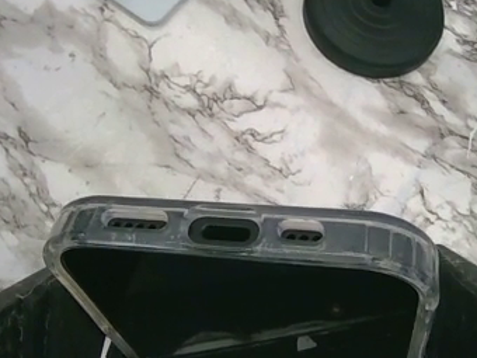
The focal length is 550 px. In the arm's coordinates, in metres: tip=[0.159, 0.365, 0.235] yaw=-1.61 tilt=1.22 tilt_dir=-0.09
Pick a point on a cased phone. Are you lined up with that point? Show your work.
Cased phone: pixel (240, 339)
Where the gripper would land if it went straight down: (263, 260)
Gap right in the picture ≈ -0.006 m
Gap up in the picture ≈ -0.021 m
Picture right, in the arm's axes = (cos(yaw), sin(yaw)) = (cos(-1.61), sin(-1.61)) = (-0.039, -0.999)
Picture up, in the arm's axes = (-sin(yaw), cos(yaw)) = (0.999, -0.039)
Move = gap right * picture right + gap up * picture up = -0.006 * (-0.039, -0.999) + (-0.021) * (0.999, -0.039) = (-0.021, 0.007) m
Target = tip + move = (0.159, 0.365) + (-0.021, 0.007) = (0.138, 0.372) m
Length of the move = sqrt((-0.021)^2 + 0.007^2) = 0.022 m
Lined up (within 0.02 m)? 0.022 >= 0.02, so no
